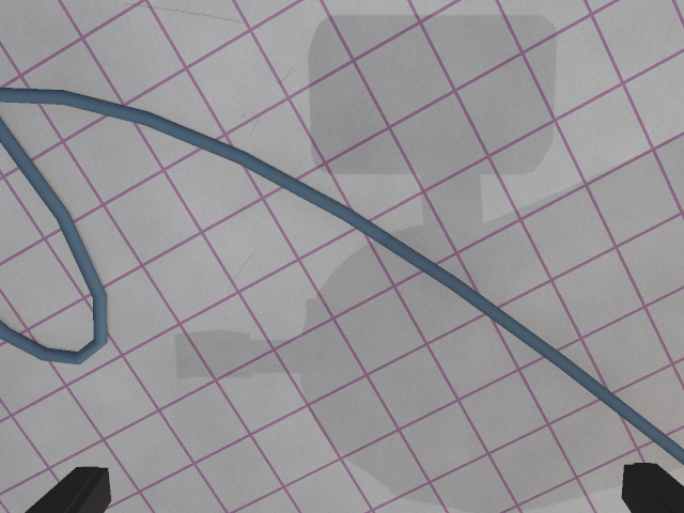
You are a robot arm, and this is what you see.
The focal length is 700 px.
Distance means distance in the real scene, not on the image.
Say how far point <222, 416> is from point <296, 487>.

1.2 inches

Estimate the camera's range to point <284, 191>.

7.3 inches

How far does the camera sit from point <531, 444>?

7.9 inches

